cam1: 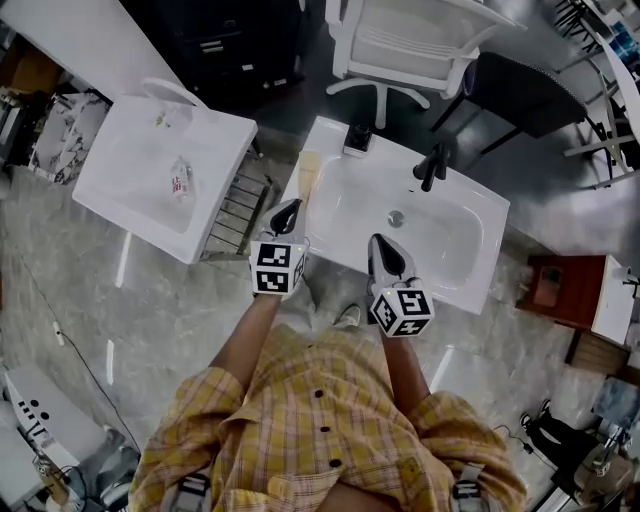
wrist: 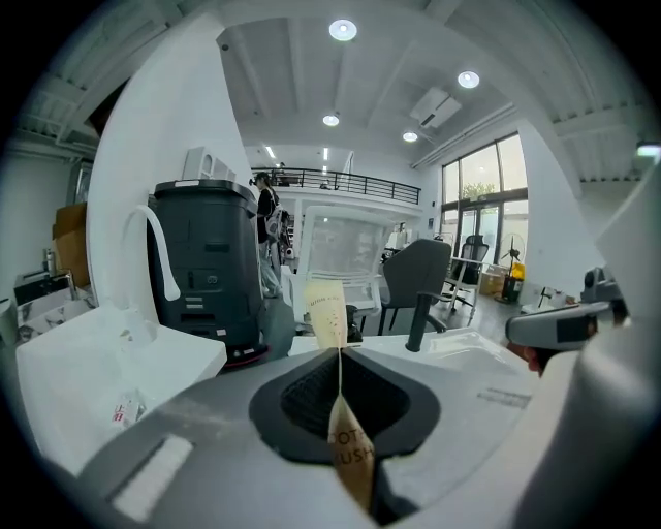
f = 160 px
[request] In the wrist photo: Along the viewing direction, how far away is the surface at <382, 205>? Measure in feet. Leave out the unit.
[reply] 15.9
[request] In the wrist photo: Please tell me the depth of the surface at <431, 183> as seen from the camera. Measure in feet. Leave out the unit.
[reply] 14.7
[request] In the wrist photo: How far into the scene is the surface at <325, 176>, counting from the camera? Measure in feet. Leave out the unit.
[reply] 16.1
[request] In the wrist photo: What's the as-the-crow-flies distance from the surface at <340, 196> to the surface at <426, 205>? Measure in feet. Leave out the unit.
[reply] 9.9
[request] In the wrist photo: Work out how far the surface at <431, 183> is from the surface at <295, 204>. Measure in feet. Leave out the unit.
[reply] 15.3
